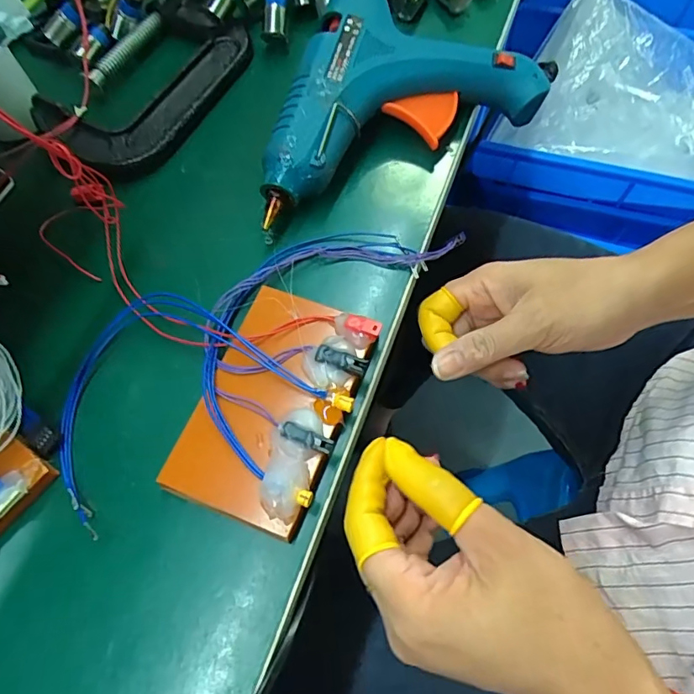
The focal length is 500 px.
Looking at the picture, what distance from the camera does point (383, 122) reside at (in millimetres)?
335

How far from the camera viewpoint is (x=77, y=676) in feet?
0.726

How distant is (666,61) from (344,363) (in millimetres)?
743

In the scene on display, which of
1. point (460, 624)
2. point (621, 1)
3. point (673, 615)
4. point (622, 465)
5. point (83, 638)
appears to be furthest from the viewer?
point (621, 1)

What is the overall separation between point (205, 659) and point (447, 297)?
232 millimetres

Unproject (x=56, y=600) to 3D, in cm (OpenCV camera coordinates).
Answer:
(-13.4, 11.7, 23.3)

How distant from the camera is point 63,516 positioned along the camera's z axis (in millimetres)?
249

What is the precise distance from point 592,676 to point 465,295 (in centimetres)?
19.9

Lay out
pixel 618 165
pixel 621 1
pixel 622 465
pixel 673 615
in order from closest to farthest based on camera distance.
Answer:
pixel 673 615, pixel 622 465, pixel 618 165, pixel 621 1

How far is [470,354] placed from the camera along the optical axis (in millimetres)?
293

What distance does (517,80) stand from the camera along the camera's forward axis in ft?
1.067

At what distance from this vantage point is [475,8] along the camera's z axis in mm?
397

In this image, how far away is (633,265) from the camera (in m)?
0.298

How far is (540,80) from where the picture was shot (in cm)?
32.3

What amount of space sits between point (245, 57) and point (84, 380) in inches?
10.49

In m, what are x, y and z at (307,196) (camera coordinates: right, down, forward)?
(-0.025, -0.093, 0.310)

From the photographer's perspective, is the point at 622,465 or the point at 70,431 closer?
the point at 70,431

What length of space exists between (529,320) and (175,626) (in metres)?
0.237

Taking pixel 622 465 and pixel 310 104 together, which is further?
pixel 622 465

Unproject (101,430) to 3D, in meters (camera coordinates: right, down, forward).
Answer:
(-0.130, 0.044, 0.266)

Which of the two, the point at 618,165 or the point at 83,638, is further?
the point at 618,165

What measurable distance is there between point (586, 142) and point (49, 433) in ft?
2.379

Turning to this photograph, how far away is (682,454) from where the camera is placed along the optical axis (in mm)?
322
